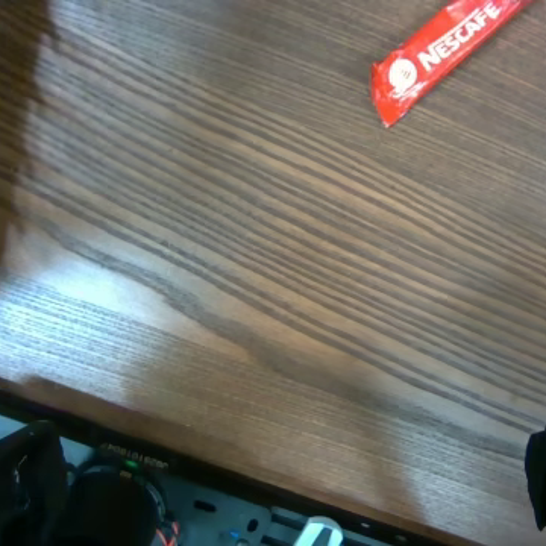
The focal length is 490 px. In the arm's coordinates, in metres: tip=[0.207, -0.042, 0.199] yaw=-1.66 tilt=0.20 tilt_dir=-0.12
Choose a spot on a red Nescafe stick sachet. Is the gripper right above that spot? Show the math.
Red Nescafe stick sachet: pixel (414, 65)
Going straight down, the gripper lands at: (300, 240)
Gap right in the image ≈ 0.061 m
Gap up in the image ≈ 0.099 m
Image right, in the arm's axes = (cos(yaw), sin(yaw)) = (cos(-1.66), sin(-1.66)) = (-0.089, -0.996)
Image up, in the arm's axes = (-sin(yaw), cos(yaw)) = (0.996, -0.089)
Move = gap right * image right + gap up * image up = 0.061 * (-0.089, -0.996) + 0.099 * (0.996, -0.089) = (0.093, -0.070) m
Goal = tip + move = (0.207, -0.042) + (0.093, -0.070) = (0.300, -0.112) m
Length of the move = sqrt(0.093^2 + (-0.070)^2) = 0.116 m
Lined up (within 0.02 m)? 0.116 >= 0.02, so no
